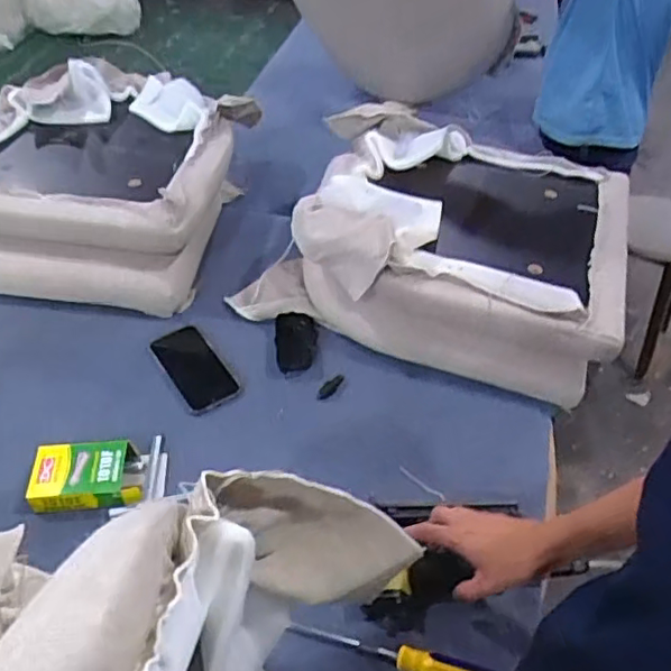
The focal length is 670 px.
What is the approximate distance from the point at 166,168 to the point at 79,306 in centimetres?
29.4

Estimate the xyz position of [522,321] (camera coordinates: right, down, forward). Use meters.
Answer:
(0.240, -0.018, 0.862)

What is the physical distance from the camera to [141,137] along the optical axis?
1.159 metres

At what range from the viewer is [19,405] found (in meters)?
0.924

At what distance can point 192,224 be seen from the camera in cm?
100.0

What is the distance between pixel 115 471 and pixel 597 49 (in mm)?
1112

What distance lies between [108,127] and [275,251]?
1.202 feet

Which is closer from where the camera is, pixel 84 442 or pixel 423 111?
pixel 84 442

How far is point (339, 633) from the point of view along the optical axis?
70.6 centimetres

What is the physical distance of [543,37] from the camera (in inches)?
68.13

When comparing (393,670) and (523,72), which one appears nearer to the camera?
(393,670)

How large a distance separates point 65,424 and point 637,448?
1425mm

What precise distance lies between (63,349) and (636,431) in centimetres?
146.6

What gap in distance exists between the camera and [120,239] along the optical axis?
100.5 cm

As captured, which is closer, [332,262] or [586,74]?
[332,262]

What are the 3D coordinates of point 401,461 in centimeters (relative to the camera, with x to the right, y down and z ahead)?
(8.5, 16.4, 86.8)

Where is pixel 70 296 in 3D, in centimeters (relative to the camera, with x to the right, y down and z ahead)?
(-41.9, -6.1, 105.6)

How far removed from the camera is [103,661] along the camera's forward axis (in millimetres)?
268

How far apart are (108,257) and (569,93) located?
2.993 ft

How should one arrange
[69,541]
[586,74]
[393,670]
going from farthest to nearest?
[586,74], [69,541], [393,670]

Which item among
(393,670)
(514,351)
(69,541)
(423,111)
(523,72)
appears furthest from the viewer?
(523,72)

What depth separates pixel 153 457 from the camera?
0.857 meters

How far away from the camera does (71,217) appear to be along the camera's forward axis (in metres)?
1.007
